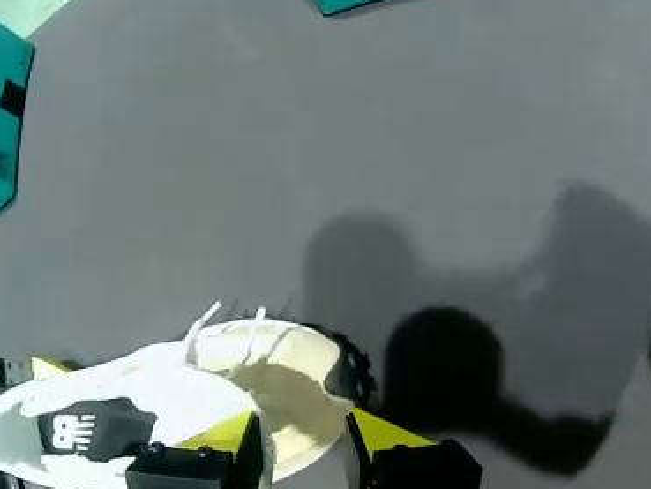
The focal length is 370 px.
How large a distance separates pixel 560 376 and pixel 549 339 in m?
0.027

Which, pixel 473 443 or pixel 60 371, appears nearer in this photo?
pixel 473 443

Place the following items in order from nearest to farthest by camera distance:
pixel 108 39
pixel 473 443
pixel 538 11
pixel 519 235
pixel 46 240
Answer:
pixel 473 443
pixel 519 235
pixel 538 11
pixel 46 240
pixel 108 39

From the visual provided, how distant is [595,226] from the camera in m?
0.212

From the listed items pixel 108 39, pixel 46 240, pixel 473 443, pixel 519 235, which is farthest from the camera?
pixel 108 39

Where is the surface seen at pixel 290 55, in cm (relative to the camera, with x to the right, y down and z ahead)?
(-2.7, -15.9, 28.6)

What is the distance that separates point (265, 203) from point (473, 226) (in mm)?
142

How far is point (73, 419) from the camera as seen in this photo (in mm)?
217

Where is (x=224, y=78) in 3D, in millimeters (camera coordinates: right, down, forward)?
(-84, -145, 294)

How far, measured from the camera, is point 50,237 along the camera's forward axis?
0.305 m

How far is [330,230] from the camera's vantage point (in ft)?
0.813

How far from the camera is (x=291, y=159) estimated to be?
0.264 meters

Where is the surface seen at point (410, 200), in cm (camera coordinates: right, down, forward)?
(5.6, -2.9, 24.1)

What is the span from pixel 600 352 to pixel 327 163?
0.763ft

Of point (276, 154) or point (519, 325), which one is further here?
point (276, 154)

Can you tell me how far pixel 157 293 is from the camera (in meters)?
0.265

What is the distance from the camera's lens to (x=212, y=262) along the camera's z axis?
260 millimetres

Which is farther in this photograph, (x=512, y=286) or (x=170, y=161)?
(x=170, y=161)

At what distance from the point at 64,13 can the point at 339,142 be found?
0.557 meters

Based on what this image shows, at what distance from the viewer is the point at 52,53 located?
38.9cm

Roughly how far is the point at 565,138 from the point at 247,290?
257 millimetres

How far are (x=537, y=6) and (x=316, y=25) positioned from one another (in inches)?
8.17

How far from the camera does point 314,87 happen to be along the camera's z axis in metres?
0.273
